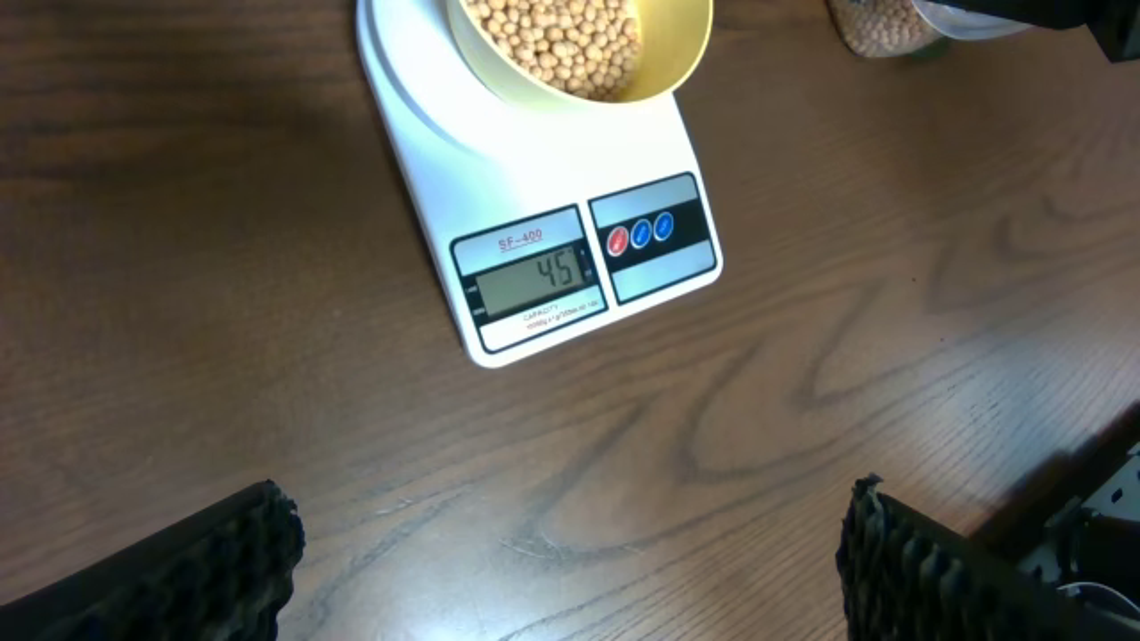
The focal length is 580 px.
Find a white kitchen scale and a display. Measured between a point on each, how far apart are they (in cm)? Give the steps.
White kitchen scale: at (560, 198), depth ≈ 28.2 cm
Display: at (531, 278), depth ≈ 27.6 cm
Offset in the image plane ≈ 4.2 cm
Depth offset = 28.2 − 27.6 = 0.6 cm
Distance = √(offset in the image plane² + depth offset²) = √(4.2² + 0.6²) = 4.2 cm
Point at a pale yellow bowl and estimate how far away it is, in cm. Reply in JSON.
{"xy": [488, 63], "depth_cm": 22.1}
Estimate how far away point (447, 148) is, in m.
0.262
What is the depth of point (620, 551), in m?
0.298
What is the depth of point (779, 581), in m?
0.334
